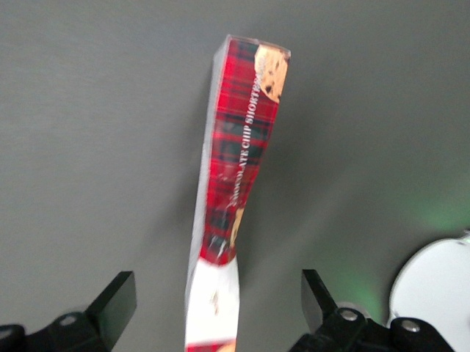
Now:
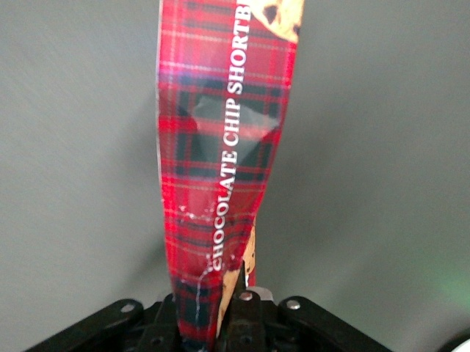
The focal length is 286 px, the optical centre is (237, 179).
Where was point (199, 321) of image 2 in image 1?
moved
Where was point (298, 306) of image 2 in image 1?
on the gripper
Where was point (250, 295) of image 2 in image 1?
on the gripper
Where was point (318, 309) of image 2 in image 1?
on the gripper
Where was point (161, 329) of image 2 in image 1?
on the gripper
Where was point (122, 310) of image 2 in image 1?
on the gripper
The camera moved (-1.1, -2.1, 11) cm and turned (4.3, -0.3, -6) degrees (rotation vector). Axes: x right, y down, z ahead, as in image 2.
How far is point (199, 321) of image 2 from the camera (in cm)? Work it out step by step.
Same point in image 1: it moved, so can't triangulate
Estimated depth ~ 8.7 cm
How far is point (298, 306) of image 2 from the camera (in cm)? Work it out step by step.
Same point in image 1: it moves with the camera, so can't triangulate
Estimated depth ~ 10.6 cm
